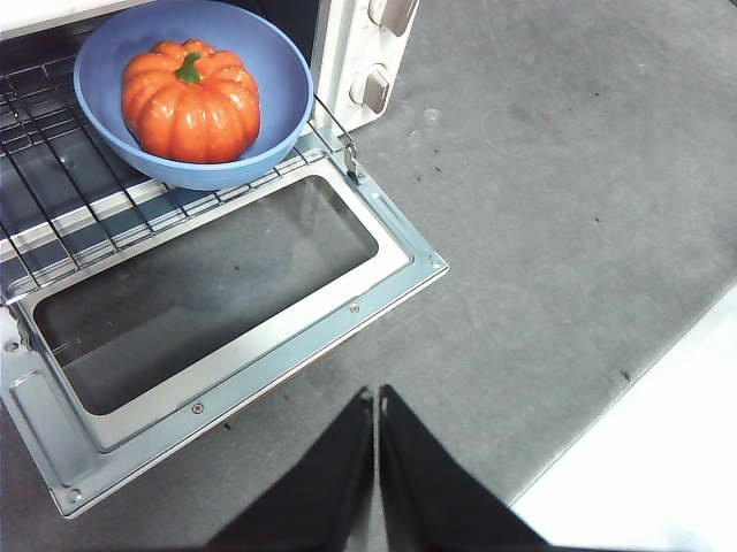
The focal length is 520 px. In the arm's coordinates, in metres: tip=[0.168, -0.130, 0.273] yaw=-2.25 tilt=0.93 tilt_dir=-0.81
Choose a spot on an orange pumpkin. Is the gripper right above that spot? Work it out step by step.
Orange pumpkin: pixel (190, 94)
Spot straight below the gripper: (311, 532)
Gap right in the picture ≈ -0.092 m
Gap up in the picture ≈ 0.208 m
Picture right, in the arm's axes = (cos(yaw), sin(yaw)) = (cos(-2.25), sin(-2.25)) = (-0.628, -0.778)
Picture up, in the arm's axes = (-sin(yaw), cos(yaw)) = (0.778, -0.628)
Move = gap right × picture right + gap up × picture up = -0.092 × (-0.628, -0.778) + 0.208 × (0.778, -0.628) = (0.220, -0.059) m
Goal = tip + move = (0.168, -0.130) + (0.220, -0.059) = (0.388, -0.189) m
Distance to move = √(0.220² + (-0.059)²) = 0.228 m
Lined up (within 0.02 m)? 0.228 ≥ 0.02, so no
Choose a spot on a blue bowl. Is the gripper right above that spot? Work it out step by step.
Blue bowl: pixel (274, 62)
Spot straight below the gripper: (311, 532)
Gap right in the picture ≈ -0.051 m
Gap up in the picture ≈ 0.275 m
Picture right, in the arm's axes = (cos(yaw), sin(yaw)) = (cos(-2.25), sin(-2.25)) = (-0.628, -0.778)
Picture up, in the arm's axes = (-sin(yaw), cos(yaw)) = (0.778, -0.628)
Move = gap right × picture right + gap up × picture up = -0.051 × (-0.628, -0.778) + 0.275 × (0.778, -0.628) = (0.246, -0.133) m
Goal = tip + move = (0.168, -0.130) + (0.246, -0.133) = (0.414, -0.263) m
Distance to move = √(0.246² + (-0.133)²) = 0.280 m
Lined up (within 0.02 m)? 0.280 ≥ 0.02, so no
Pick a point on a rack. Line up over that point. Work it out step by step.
Rack: pixel (77, 206)
Spot straight below the gripper: (311, 532)
Gap right in the picture ≈ -0.184 m
Gap up in the picture ≈ 0.206 m
Picture right, in the arm's axes = (cos(yaw), sin(yaw)) = (cos(-2.25), sin(-2.25)) = (-0.628, -0.778)
Picture up, in the arm's axes = (-sin(yaw), cos(yaw)) = (0.778, -0.628)
Move = gap right × picture right + gap up × picture up = -0.184 × (-0.628, -0.778) + 0.206 × (0.778, -0.628) = (0.276, 0.014) m
Goal = tip + move = (0.168, -0.130) + (0.276, 0.014) = (0.444, -0.116) m
Distance to move = √(0.276² + 0.014²) = 0.276 m
Already lined up (within 0.02 m)? 0.276 ≥ 0.02, so no
